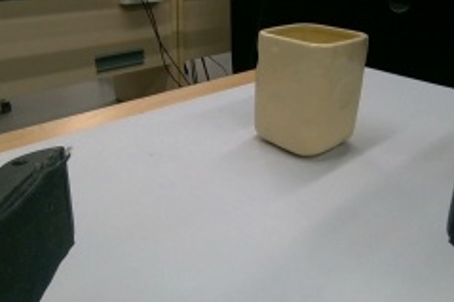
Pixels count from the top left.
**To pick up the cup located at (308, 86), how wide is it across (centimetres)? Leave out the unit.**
9.9

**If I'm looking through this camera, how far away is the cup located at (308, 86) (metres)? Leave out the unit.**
0.358

